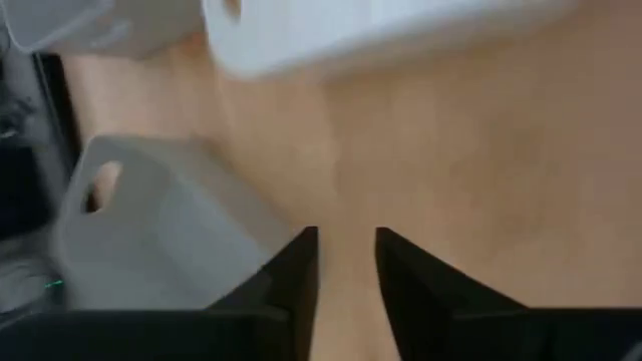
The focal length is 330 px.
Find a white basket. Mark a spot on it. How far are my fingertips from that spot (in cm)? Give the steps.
Where the fingertips would meet: pixel (353, 240), depth ≈ 11.0 cm
White basket: pixel (184, 235), depth ≈ 32.9 cm
Forward = object depth - fingertip depth = 32.9 - 11.0 = 21.9 cm
Right of the fingertips ≈ -15.2 cm
Down from the fingertips ≈ 3.3 cm
Distance = sqrt(forward^2 + right^2 + down^2) = sqrt(21.9^2 + (-15.2)^2 + 3.3^2) = 26.9 cm
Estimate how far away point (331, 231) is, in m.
0.256
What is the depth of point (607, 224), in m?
0.180
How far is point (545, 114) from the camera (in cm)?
18.4
